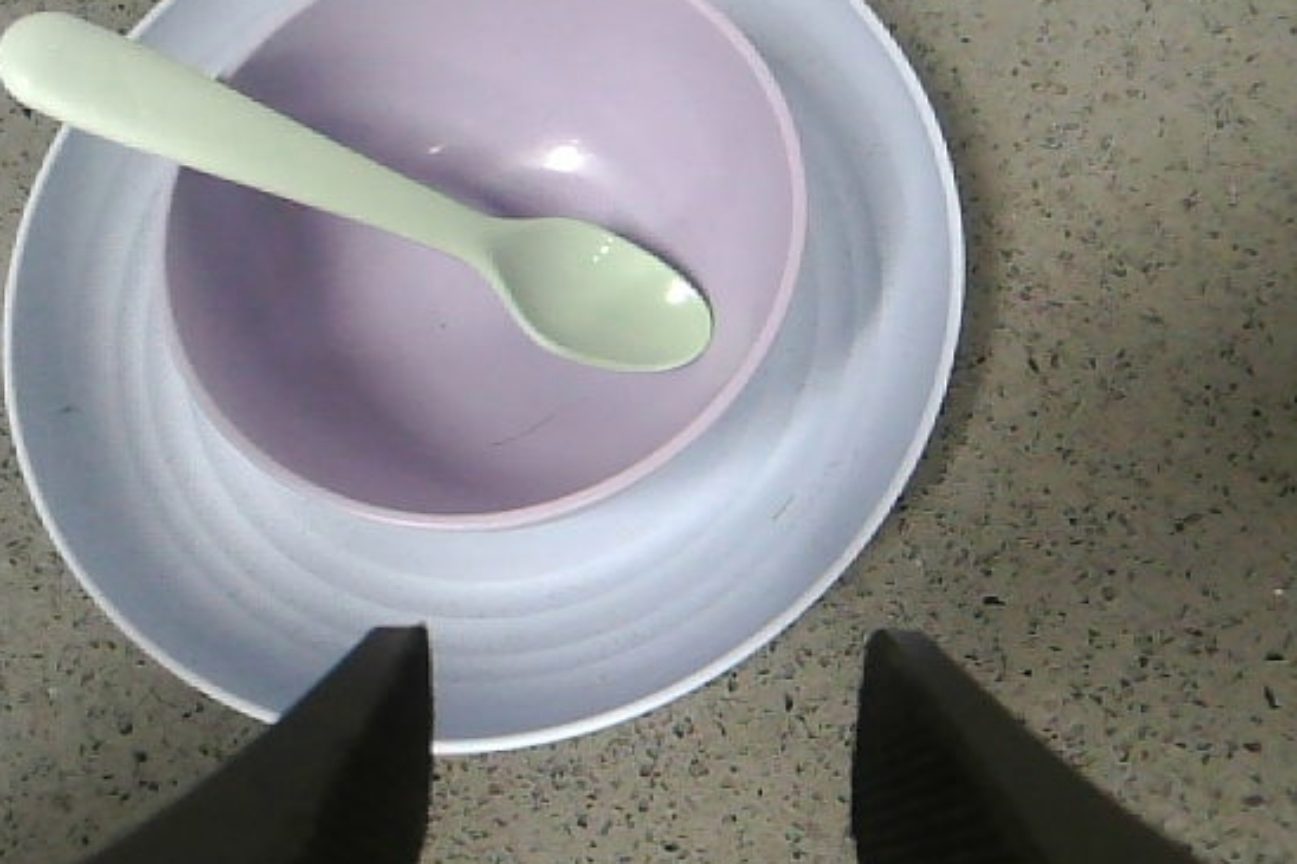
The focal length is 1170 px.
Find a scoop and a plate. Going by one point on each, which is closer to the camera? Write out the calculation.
Scoop: at (602, 304), depth ≈ 27.1 cm
Plate: at (571, 623), depth ≈ 24.6 cm
Compare the depths: 24.6 < 27.1
Closer: plate
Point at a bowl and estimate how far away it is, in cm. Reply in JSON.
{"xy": [536, 79], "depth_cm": 28.6}
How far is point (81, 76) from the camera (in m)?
0.220
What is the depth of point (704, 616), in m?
0.238
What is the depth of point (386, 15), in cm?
27.0
